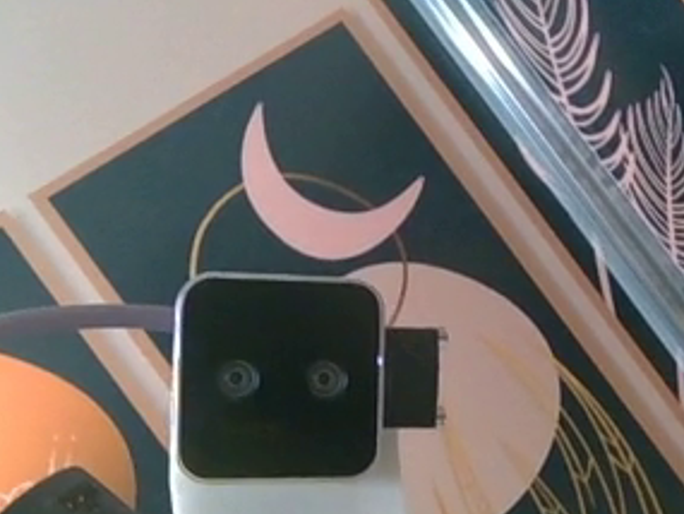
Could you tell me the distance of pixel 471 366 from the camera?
0.835 meters

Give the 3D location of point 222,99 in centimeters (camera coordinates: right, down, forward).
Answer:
(-10.3, -13.6, 86.1)

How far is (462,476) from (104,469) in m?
0.299

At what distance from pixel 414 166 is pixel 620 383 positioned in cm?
27.4

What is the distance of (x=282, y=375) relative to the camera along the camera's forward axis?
19.4 cm

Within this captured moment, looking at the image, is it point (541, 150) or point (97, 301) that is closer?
point (97, 301)

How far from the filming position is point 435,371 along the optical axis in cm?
20.9

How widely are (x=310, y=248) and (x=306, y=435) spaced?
0.649 m

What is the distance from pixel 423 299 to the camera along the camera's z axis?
2.763 ft

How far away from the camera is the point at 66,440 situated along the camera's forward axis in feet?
2.547

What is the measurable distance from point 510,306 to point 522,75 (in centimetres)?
21.2

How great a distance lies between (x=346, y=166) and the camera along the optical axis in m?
0.863

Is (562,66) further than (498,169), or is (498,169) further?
(498,169)

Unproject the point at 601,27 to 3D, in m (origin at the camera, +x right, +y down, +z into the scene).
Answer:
(0.205, -0.181, 0.750)

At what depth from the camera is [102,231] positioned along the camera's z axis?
820mm

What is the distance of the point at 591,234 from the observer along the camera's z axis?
870 mm

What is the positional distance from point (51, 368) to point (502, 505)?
0.396 m

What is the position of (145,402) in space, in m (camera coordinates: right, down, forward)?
(-0.161, 0.120, 0.792)

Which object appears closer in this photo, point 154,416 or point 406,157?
point 154,416

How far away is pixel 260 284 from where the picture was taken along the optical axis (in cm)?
19.4

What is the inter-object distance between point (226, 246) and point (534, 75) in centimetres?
31.7
